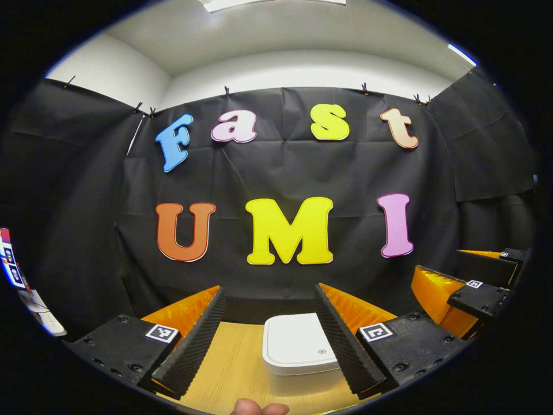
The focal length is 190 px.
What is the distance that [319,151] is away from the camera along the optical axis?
698 millimetres

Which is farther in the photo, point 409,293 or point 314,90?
point 314,90

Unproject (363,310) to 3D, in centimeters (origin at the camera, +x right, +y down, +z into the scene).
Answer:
(5.5, 7.2, 8.8)

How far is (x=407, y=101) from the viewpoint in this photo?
659 millimetres

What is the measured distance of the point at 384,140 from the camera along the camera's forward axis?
0.69 meters

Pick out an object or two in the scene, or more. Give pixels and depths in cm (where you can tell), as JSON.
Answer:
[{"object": "black cloth wall", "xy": [287, 173], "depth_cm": 69.8}, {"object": "white desktop bin", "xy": [298, 345]}, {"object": "wooden table", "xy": [234, 357]}]

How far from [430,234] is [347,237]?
39.2cm

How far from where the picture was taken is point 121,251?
629 millimetres

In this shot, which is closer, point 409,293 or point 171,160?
point 409,293

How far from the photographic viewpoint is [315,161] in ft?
2.28

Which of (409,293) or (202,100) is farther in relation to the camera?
(202,100)

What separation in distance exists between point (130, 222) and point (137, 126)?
0.64 metres

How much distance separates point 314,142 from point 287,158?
0.465 ft

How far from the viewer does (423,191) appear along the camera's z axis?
2.000ft

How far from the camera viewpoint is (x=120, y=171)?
2.203 feet

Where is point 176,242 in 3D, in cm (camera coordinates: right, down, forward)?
(-42.1, 16.7, 68.0)

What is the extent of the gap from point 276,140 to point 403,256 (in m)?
0.77

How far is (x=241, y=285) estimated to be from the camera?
65.2cm
